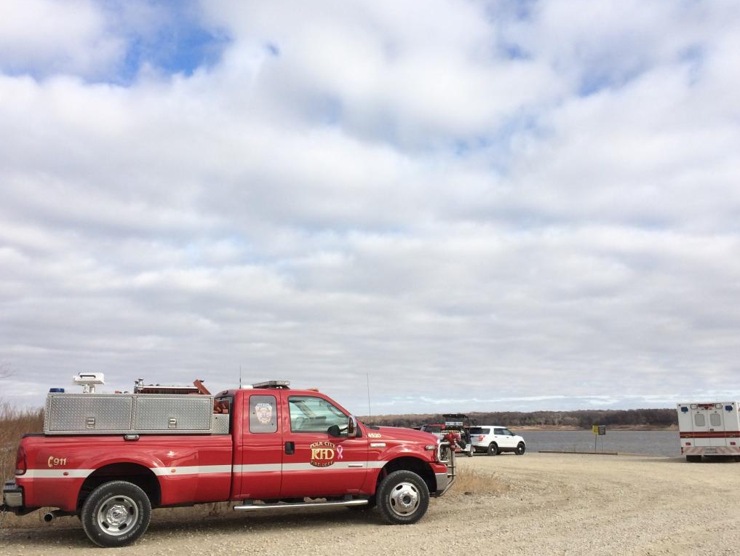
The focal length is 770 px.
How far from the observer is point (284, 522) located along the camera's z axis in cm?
1181

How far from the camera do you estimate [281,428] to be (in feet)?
35.9

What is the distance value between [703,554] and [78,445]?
7718mm

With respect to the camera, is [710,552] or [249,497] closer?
[710,552]

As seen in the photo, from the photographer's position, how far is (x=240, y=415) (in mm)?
10821

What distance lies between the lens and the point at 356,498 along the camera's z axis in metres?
11.4

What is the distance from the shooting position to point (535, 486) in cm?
1741

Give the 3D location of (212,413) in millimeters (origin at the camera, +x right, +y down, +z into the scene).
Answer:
(-2167, 1878, 10627)

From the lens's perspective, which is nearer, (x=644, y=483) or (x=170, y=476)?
(x=170, y=476)

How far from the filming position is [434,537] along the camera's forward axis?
10.2 meters

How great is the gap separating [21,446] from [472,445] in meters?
31.2

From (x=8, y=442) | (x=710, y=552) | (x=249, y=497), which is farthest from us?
(x=8, y=442)

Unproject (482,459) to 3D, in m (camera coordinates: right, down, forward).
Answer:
(4.72, 7.61, 31.94)

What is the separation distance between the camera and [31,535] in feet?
35.0

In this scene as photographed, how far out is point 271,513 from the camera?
12857 millimetres

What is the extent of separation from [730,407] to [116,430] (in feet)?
77.8

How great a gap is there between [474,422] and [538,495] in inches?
1155

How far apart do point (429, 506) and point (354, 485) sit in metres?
2.82

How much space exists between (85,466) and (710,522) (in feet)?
29.5

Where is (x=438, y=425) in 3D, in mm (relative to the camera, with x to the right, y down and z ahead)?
(3450, 7438, 38506)

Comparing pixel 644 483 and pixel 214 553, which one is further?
pixel 644 483

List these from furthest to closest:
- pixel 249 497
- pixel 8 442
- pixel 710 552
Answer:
pixel 8 442, pixel 249 497, pixel 710 552

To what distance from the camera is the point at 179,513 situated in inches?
501
